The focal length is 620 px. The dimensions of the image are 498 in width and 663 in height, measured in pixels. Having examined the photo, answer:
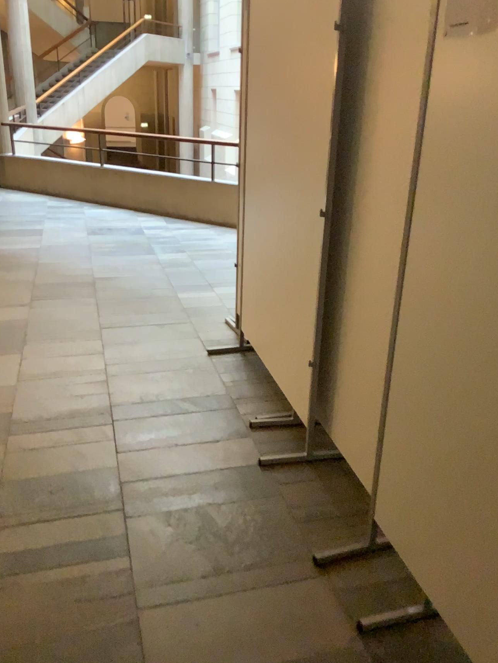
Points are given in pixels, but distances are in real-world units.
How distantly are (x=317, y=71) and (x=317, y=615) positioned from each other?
1.81m

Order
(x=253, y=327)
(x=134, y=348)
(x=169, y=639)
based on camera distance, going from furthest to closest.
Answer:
(x=134, y=348)
(x=253, y=327)
(x=169, y=639)

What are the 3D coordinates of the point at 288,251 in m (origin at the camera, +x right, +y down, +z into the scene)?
(0.17, -0.34, 2.64)

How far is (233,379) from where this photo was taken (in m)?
3.33

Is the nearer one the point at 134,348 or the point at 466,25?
the point at 466,25

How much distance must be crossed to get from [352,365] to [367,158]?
0.73m

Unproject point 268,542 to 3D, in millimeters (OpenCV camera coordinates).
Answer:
(67, 736, 2130)

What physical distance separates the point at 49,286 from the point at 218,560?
3.25m

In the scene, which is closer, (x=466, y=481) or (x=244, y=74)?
(x=466, y=481)

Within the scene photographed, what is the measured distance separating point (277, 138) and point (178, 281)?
2.34 m

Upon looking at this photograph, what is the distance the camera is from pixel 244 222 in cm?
332

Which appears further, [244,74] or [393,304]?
[244,74]

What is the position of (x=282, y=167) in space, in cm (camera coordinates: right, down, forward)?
(15, -71, 267)

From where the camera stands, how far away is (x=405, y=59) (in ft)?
5.68

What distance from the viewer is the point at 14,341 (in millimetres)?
3729

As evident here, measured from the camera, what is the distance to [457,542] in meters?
1.55

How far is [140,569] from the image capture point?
1994 mm

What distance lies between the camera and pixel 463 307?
1465mm

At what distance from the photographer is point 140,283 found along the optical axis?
4.90 metres

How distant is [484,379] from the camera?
1403 mm

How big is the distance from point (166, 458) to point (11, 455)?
0.65 metres

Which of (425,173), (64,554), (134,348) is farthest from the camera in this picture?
(134,348)

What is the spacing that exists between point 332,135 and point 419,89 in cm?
57
